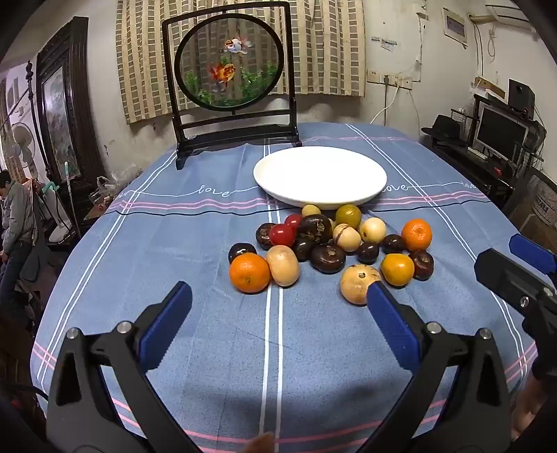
[request] is point (461, 253) further away than 5.5 inches from cam
Yes or no?
[reply] Yes
[request] is point (295, 344) further away than 4 inches from cam
Yes or no?
[reply] Yes
[request] is point (155, 357) further away than 5 inches from cam
Yes or no?
[reply] No
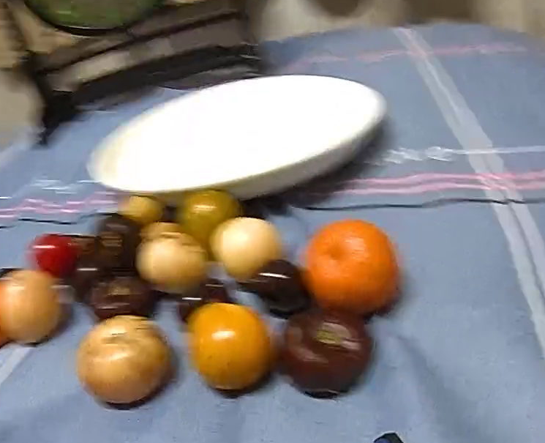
[request] is point (354, 417) further away than 4.8 inches from cam
Yes or no?
[reply] Yes
[request] is point (387, 189) further away than 20 inches from cam
Yes or no?
[reply] No
[request] is point (312, 69) further away than 10 inches from cam
Yes or no?
[reply] Yes
